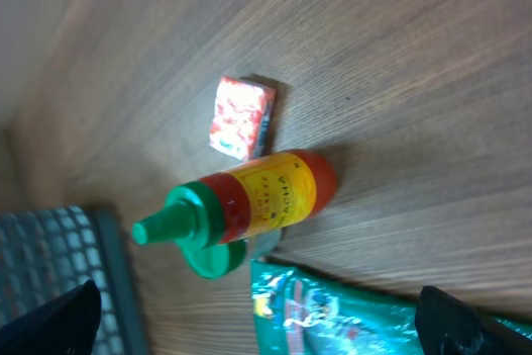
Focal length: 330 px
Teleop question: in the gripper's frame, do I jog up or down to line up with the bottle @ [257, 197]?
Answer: Down.
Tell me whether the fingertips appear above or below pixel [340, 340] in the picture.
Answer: Above.
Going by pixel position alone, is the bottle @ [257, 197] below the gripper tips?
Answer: No.
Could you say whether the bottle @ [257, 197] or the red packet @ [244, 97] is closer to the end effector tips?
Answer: The bottle.
